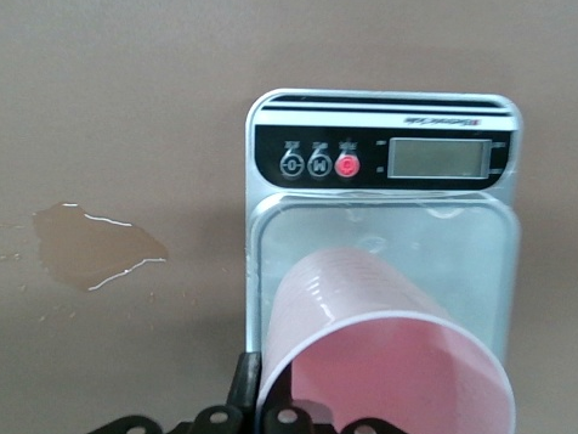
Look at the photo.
Please compute the straight-line distance between the pink cup at pixel column 387, row 375 and the spot at pixel column 67, row 286. Roughly is fine. Reply in plain English.
The distance separating the pink cup at pixel column 387, row 375 and the spot at pixel column 67, row 286 is roughly 19 centimetres.
Work out how far the spill at pixel column 97, row 247 is from the steel scale at pixel column 386, row 168. Roughly is fine. Reply in plain English.
As the crow flies, the spill at pixel column 97, row 247 to the steel scale at pixel column 386, row 168 is 17 centimetres.
Next: the spill at pixel column 97, row 247 or the pink cup at pixel column 387, row 375, which is closer to the camera? Reply in plain English.
For the spill at pixel column 97, row 247 versus the pink cup at pixel column 387, row 375, closer to the camera is the pink cup.
Could you estimate how far the spot at pixel column 37, row 393 is from the camera? Roughly is fine. Reply in plain English.
From the look of it, the spot at pixel column 37, row 393 is 29 centimetres from the camera.
I'd like the distance from the camera to the spot at pixel column 536, row 102. Roughly is fine. Reply in plain English.
The distance between the lens and the spot at pixel column 536, row 102 is 27 centimetres.
Estimate the distance that separates the spot at pixel column 536, row 102 and the spot at pixel column 281, row 11. Roughly is fine. Reply in plain English.
The distance of the spot at pixel column 536, row 102 from the spot at pixel column 281, row 11 is about 15 centimetres.
distance the spot at pixel column 34, row 364 and the spot at pixel column 530, row 90
Roughly is fine. Reply in plain English.
The Euclidean distance from the spot at pixel column 34, row 364 to the spot at pixel column 530, row 90 measures 33 centimetres.
